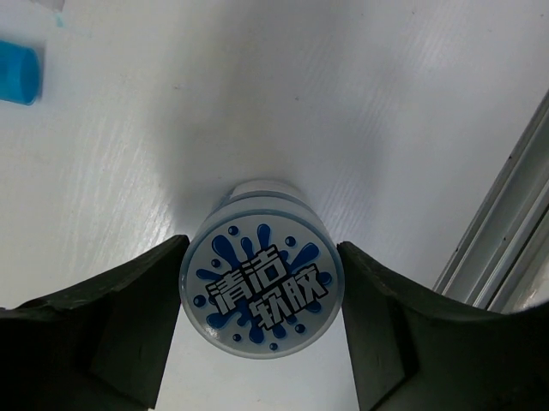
**Question:** Where along the depth axis is the blue highlighter cap at column 17, row 73, counting from the camera, in cm?
**Answer:** 14.9

**Question:** What's the camera's distance to the point at column 187, row 189, in cm?
**Answer:** 18.6

**Question:** Report the depth value at the point at column 369, row 109. I need it in cm.
**Answer:** 18.6

**Question:** Which is the closer of the two, the point at column 27, row 205 or the round blue-white tape roll at column 262, row 291?
**Answer:** round blue-white tape roll at column 262, row 291

**Question:** What's the depth of the point at column 433, row 236 in this frame, in cm?
**Answer:** 21.4

**Question:** the depth at the point at column 107, row 365, in cm?
**Answer:** 8.0

**Question:** how far the round blue-white tape roll at column 262, row 291 from the blue highlighter cap at column 17, row 73
I need it in cm.
**Answer:** 14.5

